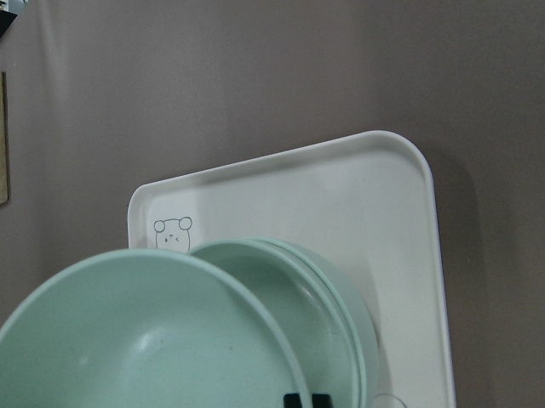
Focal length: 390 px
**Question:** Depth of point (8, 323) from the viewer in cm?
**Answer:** approx. 18.1 centimetres

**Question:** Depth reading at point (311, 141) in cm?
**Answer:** approx. 27.4 centimetres

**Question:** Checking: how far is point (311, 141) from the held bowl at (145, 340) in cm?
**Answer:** approx. 16.3 centimetres

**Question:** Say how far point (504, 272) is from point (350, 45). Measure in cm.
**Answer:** approx. 16.2 centimetres

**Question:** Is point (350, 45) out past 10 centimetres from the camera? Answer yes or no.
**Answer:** yes

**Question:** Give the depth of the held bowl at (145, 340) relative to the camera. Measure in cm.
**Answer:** approx. 20.4 centimetres

